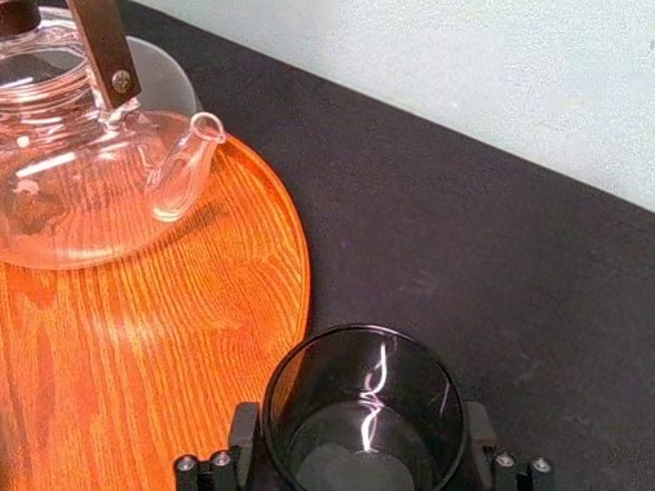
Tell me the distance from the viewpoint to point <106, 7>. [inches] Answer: The depth is 8.1 inches.
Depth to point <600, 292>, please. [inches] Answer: 10.4 inches or so.
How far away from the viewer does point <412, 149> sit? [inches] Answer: Roughly 14.0 inches from the viewpoint.
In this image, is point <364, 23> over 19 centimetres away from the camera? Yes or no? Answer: yes
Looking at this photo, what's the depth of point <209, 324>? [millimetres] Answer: Point <209, 324> sits about 252 millimetres away.
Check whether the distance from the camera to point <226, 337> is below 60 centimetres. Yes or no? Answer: yes
